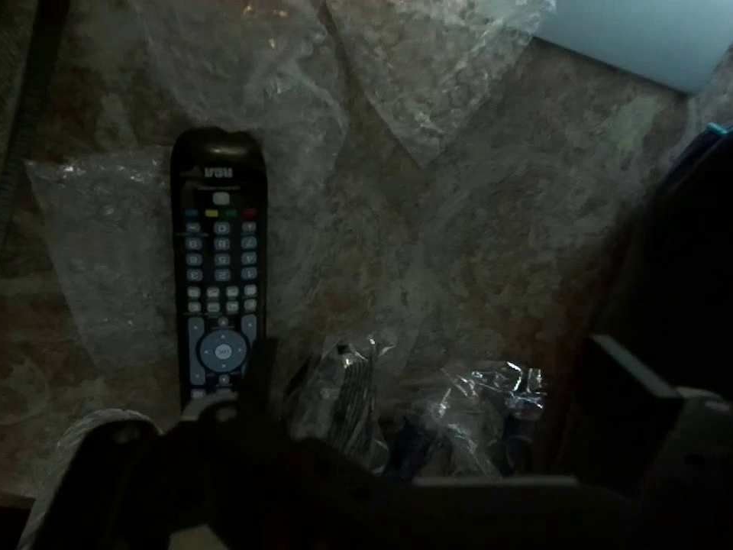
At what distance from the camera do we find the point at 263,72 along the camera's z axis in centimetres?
27.6

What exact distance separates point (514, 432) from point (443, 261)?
0.390ft

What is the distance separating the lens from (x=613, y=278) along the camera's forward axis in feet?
1.264

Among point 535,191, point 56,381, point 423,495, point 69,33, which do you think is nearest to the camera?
point 423,495

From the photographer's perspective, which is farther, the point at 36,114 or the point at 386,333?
the point at 386,333

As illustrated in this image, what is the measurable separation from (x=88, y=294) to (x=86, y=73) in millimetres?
114

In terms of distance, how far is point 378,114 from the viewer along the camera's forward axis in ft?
0.986

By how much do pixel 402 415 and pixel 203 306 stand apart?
0.451 feet

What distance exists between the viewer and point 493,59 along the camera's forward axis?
0.303m

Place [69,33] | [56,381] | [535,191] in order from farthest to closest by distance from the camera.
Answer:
[535,191], [56,381], [69,33]

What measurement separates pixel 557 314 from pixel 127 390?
27.7 centimetres

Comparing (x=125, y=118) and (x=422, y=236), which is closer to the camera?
(x=125, y=118)

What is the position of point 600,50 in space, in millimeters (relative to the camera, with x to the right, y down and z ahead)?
(130, -125, 322)

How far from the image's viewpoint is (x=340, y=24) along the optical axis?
0.913 ft

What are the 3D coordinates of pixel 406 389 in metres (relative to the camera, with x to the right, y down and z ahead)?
(0.025, 0.072, 0.354)

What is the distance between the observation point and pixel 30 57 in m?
0.246

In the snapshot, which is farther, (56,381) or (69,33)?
(56,381)

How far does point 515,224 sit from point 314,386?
0.157m

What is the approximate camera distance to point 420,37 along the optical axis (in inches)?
11.33

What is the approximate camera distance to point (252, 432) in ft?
0.351

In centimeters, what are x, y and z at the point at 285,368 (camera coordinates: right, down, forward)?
(-5.0, 5.7, 33.9)

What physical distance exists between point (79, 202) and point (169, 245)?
0.163 ft

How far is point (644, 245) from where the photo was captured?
0.352 meters
